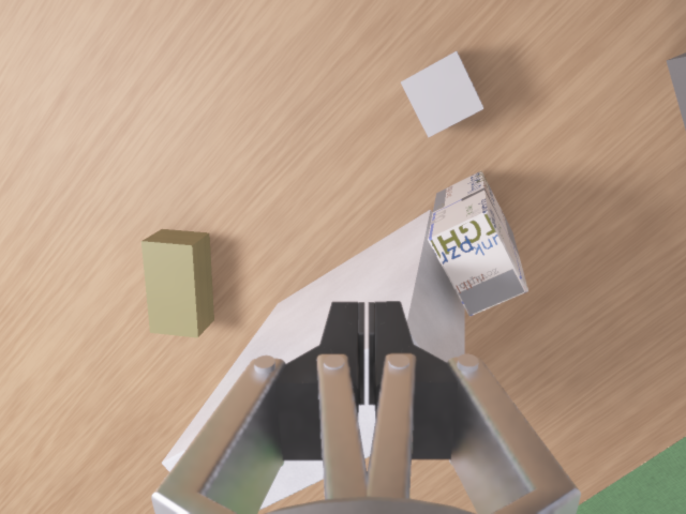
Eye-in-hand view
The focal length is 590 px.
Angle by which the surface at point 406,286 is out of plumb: 0°
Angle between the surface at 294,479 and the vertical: 90°
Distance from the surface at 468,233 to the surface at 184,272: 18.5 cm
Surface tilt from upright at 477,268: 90°
